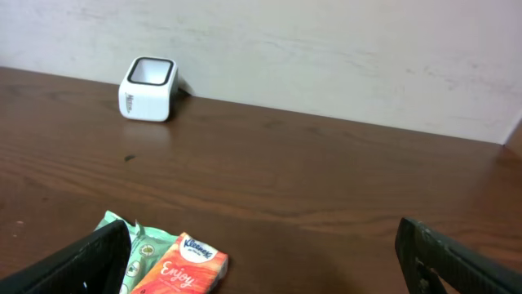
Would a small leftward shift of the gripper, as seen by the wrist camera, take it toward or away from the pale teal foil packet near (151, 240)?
toward
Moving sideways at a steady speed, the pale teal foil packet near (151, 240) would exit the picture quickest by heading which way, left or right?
left
